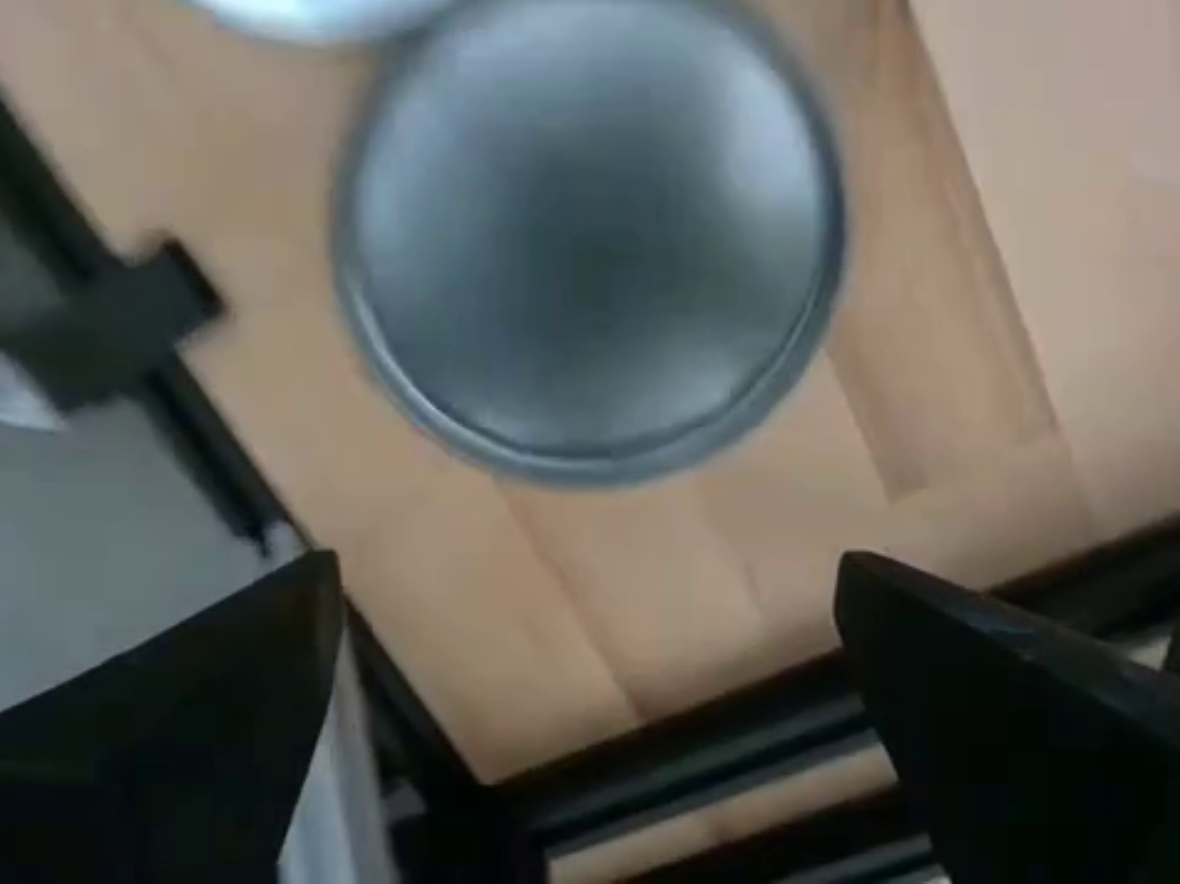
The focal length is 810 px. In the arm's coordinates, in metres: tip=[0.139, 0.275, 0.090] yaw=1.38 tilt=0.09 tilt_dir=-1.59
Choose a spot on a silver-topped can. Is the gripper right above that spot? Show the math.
Silver-topped can: at (590, 252)
Spot straight below the gripper: (606, 367)
Gap right in the image ≈ -0.003 m
Gap up in the image ≈ 0.043 m
Image right, in the arm's axes = (cos(yaw), sin(yaw)) = (cos(1.38), sin(1.38)) = (0.190, 0.982)
Image up, in the arm's axes = (-sin(yaw), cos(yaw)) = (-0.982, 0.190)
Move = gap right × image right + gap up × image up = -0.003 × (0.190, 0.982) + 0.043 × (-0.982, 0.190) = (-0.043, 0.005) m
Goal = tip + move = (0.139, 0.275) + (-0.043, 0.005) = (0.096, 0.280) m
Distance to move = √((-0.043)² + 0.005²) = 0.043 m
Lined up (within 0.02 m)? 0.043 ≥ 0.02, so no
